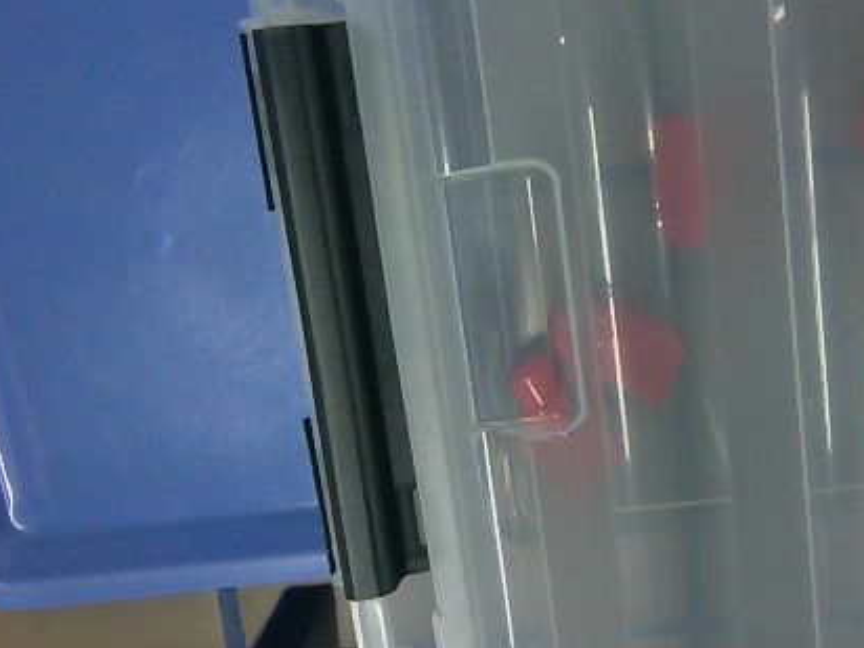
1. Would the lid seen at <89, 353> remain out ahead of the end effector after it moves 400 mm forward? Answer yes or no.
no
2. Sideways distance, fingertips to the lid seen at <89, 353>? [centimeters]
23.5 cm to the left
